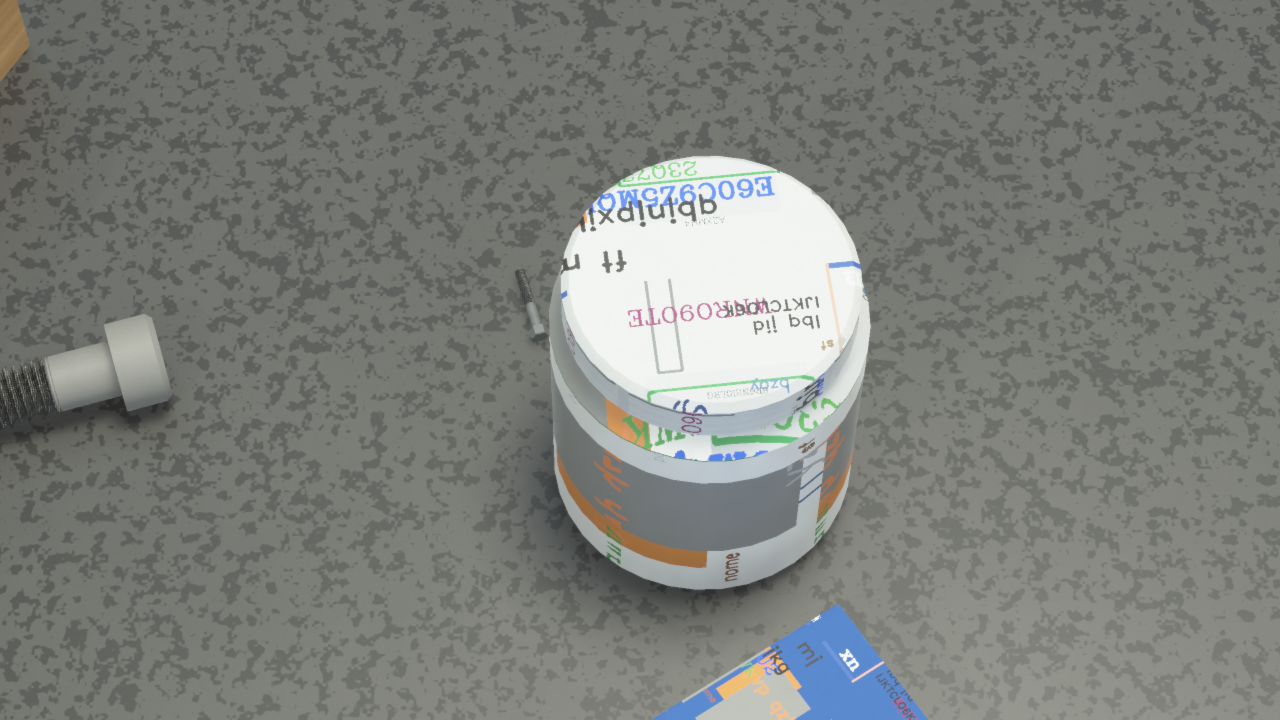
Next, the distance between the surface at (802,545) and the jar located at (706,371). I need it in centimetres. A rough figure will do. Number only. 9
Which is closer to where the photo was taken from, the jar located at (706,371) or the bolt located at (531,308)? jar
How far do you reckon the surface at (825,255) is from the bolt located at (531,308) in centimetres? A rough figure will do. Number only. 13
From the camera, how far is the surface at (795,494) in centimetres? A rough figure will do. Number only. 76
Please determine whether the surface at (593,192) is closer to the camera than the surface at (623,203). No
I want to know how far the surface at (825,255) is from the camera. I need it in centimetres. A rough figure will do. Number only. 74
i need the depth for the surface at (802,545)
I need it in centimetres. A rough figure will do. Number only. 79
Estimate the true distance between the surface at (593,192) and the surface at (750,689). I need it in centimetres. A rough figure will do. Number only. 18
